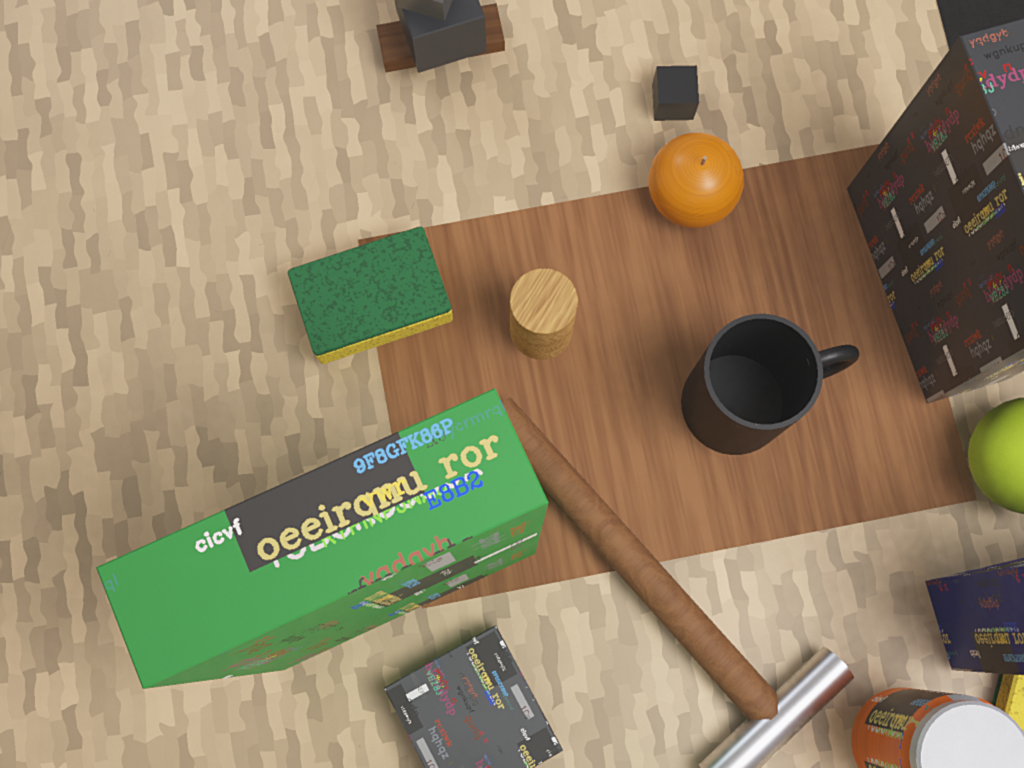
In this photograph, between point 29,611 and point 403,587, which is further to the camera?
point 29,611

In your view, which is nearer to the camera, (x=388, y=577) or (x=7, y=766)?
(x=388, y=577)

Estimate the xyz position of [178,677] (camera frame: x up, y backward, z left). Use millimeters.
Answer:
(-123, -505, 139)

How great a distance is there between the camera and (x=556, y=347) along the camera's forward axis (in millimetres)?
801

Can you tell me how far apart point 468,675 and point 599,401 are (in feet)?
0.661

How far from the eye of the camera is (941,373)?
2.564 ft

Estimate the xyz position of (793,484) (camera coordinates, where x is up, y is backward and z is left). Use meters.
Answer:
(-0.067, -0.809, -0.188)

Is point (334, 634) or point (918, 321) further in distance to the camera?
point (918, 321)

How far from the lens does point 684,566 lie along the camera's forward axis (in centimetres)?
79.9

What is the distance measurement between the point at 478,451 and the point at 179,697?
38.5 centimetres

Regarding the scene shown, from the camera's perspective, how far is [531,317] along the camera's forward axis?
75.8cm

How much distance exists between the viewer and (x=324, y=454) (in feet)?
2.673

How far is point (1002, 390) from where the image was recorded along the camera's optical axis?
0.823 metres

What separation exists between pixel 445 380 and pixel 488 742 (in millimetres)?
238

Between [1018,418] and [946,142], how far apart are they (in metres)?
0.187

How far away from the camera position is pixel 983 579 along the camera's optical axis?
0.699m

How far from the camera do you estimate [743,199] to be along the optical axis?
85.0 centimetres
